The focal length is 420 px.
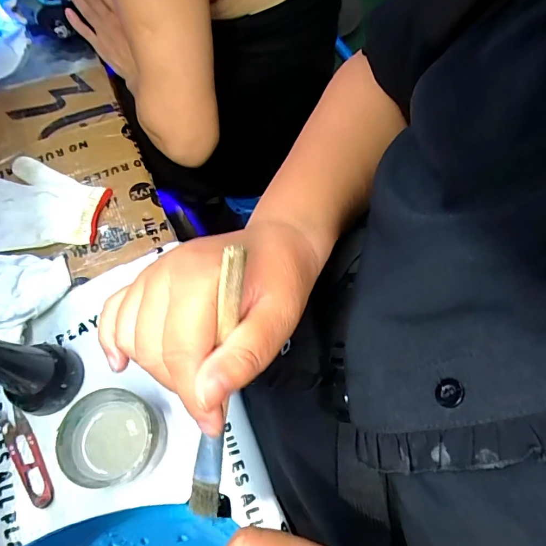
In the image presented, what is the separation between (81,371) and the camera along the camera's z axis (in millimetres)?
435

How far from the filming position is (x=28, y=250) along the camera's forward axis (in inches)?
19.94

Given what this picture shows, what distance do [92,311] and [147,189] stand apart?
17.7 centimetres

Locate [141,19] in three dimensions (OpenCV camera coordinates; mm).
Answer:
(-142, -273, 460)

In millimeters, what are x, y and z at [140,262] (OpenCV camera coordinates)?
(-158, -11, 505)

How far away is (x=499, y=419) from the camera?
157mm

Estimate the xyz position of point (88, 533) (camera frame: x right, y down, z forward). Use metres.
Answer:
(-0.086, 0.122, 0.196)

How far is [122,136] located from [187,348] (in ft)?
1.660

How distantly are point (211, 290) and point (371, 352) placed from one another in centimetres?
8.2

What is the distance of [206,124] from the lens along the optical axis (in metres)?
0.531

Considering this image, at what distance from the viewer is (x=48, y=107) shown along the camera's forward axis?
623 millimetres

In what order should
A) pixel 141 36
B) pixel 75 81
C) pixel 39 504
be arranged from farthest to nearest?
1. pixel 75 81
2. pixel 141 36
3. pixel 39 504

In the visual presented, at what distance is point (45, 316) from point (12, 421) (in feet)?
0.364

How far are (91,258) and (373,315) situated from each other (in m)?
0.415

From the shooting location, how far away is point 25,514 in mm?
383

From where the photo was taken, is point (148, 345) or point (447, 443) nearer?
point (447, 443)

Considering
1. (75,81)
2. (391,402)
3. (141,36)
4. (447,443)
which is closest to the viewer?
(447,443)

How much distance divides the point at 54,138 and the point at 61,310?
268mm

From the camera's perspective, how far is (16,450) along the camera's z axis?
1.344 feet

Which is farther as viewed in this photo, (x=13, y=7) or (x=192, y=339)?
(x=13, y=7)

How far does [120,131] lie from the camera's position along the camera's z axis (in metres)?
0.603

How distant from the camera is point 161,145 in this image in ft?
1.769

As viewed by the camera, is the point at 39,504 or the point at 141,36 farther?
the point at 141,36
